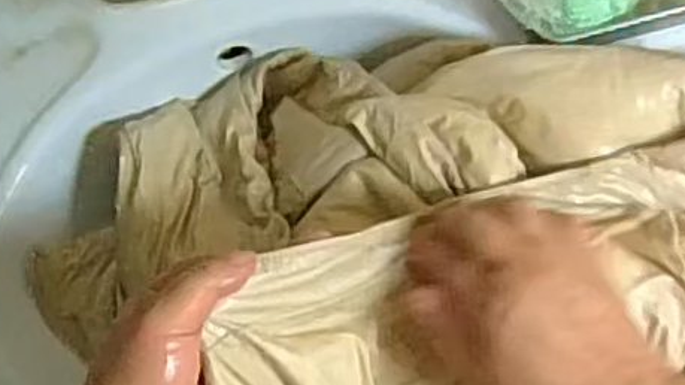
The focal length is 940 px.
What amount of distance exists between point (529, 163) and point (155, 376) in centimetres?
25.5

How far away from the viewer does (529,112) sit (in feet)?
1.766

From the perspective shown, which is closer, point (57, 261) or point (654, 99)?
point (654, 99)

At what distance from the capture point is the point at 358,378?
1.527ft

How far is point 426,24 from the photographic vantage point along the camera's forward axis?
0.612 m

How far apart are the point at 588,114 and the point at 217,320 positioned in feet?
0.796

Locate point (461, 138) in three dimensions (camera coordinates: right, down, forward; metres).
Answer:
(0.065, -0.029, 0.533)

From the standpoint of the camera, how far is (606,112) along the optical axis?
525 millimetres

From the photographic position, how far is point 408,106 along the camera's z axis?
0.544 meters

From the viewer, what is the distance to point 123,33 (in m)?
0.594

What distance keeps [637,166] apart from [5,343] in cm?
37.6

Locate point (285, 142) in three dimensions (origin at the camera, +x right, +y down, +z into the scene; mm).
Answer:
(-37, -31, 610)

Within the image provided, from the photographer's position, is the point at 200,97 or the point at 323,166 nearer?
the point at 323,166

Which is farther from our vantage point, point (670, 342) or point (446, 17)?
point (446, 17)

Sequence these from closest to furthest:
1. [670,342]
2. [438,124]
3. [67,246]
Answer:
[670,342], [438,124], [67,246]

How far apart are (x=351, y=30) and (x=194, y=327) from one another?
277 millimetres

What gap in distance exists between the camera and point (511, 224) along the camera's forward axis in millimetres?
452

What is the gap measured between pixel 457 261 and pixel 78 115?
0.924 ft

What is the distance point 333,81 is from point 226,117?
0.081m

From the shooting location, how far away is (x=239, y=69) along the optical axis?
633mm

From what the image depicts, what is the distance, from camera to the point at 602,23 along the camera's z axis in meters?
0.557

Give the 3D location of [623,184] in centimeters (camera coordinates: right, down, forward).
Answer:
(15.0, -0.3, 52.0)

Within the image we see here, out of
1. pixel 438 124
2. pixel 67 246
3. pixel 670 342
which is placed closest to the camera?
pixel 670 342
